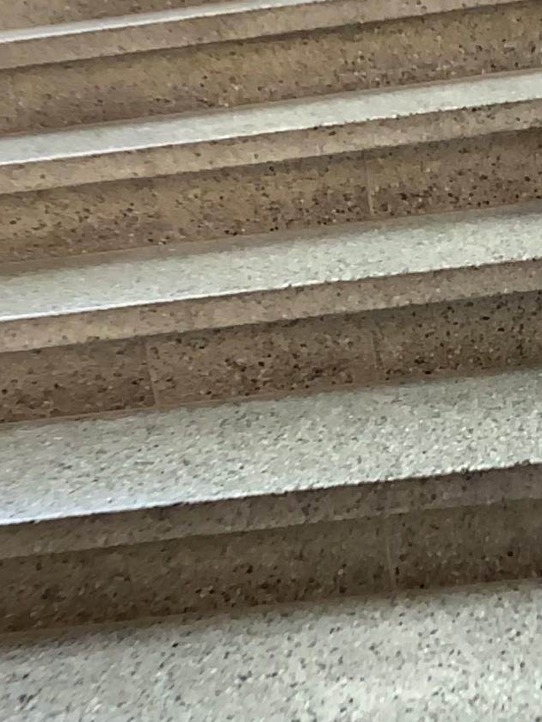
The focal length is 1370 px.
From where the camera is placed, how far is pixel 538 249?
182 centimetres

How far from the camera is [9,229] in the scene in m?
2.15

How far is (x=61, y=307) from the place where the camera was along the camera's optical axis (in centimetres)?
191

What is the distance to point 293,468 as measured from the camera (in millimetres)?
1581

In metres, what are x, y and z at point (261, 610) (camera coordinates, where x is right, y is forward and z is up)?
(-0.01, 1.62, -0.29)

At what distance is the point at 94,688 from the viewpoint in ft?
4.96

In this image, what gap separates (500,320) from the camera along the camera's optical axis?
178 cm

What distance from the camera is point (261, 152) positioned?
2061mm

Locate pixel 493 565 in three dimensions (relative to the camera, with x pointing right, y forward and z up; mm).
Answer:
(257, 1572, -236)

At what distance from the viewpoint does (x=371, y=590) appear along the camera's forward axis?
1.60 metres

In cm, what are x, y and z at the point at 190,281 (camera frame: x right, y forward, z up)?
(-11, 196, 11)

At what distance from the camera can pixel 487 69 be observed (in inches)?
87.9
